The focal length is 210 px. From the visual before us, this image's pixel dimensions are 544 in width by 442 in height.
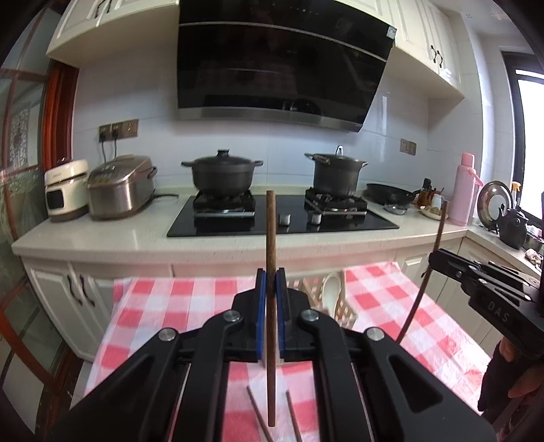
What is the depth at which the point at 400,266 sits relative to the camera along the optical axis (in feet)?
2.314

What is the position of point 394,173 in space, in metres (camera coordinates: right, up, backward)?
(0.829, 0.335, -1.208)

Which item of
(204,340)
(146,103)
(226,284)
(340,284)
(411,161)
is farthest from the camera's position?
(411,161)

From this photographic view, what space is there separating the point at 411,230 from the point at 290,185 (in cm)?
64.7

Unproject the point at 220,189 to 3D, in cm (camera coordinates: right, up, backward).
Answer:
(-16.7, 11.2, -67.6)

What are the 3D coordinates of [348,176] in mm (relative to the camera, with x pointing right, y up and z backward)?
(297, 179, -752)

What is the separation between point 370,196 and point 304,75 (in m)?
0.769

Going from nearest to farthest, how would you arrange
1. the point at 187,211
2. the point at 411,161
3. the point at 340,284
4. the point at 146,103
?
the point at 340,284
the point at 187,211
the point at 146,103
the point at 411,161

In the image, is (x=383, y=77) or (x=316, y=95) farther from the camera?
(x=383, y=77)

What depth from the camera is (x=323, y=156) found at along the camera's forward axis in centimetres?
75.9

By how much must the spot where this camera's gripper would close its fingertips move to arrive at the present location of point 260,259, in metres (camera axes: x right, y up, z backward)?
(-0.027, -0.054, -0.388)

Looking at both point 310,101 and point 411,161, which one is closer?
point 310,101

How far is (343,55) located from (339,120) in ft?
1.131

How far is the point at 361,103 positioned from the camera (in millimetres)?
836

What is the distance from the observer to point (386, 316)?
40.2 cm

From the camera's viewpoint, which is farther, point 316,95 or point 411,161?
point 411,161

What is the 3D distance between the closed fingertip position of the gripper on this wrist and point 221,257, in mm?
387

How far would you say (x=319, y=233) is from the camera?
0.616 m

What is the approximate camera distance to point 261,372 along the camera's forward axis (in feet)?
0.937

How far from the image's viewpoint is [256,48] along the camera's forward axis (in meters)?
0.599

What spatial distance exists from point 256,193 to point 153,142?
59.1cm

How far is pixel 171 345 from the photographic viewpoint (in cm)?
6.0

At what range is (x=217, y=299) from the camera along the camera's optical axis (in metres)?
0.457

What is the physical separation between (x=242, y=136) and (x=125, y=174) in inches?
22.93

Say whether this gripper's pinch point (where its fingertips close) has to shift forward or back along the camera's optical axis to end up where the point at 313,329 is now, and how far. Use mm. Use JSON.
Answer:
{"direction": "back", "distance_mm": 57}

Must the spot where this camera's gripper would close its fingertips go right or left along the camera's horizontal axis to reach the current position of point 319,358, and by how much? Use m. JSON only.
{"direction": "right", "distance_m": 0.016}

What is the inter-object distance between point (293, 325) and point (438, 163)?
165.2 centimetres
